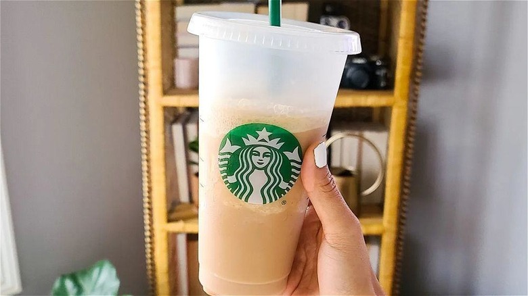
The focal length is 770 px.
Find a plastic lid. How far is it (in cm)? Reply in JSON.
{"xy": [273, 34], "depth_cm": 44.1}
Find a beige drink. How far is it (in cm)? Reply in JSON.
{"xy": [246, 219], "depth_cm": 47.6}
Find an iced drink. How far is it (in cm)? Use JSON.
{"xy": [258, 142], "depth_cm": 45.5}
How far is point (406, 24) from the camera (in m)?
0.646
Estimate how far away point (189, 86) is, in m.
0.695
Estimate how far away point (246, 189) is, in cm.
46.8
